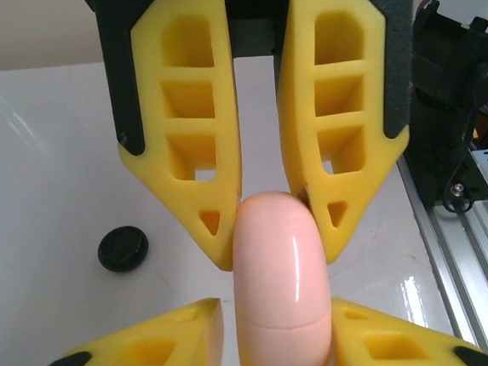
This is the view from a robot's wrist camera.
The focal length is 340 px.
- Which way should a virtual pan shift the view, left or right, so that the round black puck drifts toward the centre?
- left
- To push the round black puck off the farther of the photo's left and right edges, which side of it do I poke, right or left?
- left
